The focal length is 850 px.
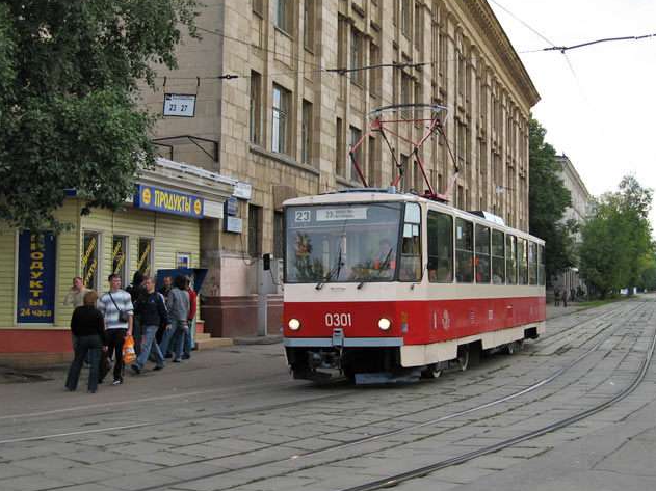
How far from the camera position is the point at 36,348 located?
18.0m

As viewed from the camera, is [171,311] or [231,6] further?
[231,6]

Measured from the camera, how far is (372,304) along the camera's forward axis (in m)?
13.4

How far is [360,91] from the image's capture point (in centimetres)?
3305

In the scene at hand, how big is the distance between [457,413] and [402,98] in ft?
95.3

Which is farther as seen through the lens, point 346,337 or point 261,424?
point 346,337

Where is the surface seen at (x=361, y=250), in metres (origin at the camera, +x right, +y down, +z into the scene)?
(0.54, 0.08, 13.82)

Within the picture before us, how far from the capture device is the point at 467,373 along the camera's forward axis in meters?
17.1

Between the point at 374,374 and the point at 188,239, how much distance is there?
32.5ft

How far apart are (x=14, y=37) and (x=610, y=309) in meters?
52.6

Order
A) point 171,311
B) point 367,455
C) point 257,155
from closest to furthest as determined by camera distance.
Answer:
point 367,455
point 171,311
point 257,155

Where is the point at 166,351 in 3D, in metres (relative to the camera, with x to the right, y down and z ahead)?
(-3.34, 2.21, 18.02)

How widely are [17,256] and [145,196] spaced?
10.0ft

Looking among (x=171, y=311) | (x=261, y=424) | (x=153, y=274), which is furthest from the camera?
(x=153, y=274)

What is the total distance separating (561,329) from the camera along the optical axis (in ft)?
109

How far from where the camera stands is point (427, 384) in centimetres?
1487

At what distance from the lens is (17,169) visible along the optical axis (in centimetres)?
1309

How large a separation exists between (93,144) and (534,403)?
756cm

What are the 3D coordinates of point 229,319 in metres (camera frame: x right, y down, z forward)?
(-2.65, 1.99, 23.23)

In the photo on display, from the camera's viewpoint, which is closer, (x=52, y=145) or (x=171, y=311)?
(x=52, y=145)

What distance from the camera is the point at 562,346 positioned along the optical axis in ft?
78.9

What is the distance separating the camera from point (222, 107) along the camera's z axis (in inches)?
907

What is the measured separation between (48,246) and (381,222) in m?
8.09
